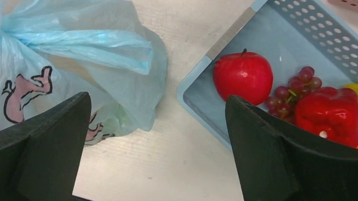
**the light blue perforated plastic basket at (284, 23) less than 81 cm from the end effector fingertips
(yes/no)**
yes

